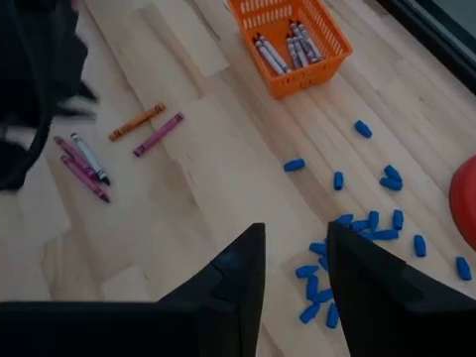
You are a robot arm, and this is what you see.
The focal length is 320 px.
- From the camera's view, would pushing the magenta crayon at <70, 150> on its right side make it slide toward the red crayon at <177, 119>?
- No
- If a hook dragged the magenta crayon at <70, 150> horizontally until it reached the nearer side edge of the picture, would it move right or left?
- Left
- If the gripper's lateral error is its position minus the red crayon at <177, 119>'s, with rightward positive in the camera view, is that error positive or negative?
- Positive
